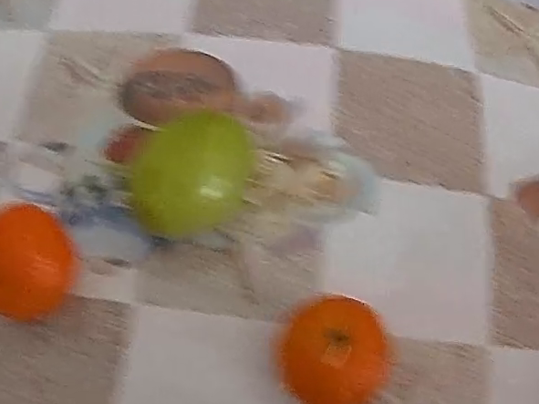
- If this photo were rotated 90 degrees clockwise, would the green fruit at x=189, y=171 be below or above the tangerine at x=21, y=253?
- below
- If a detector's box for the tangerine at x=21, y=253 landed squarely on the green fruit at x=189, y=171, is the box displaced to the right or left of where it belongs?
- right
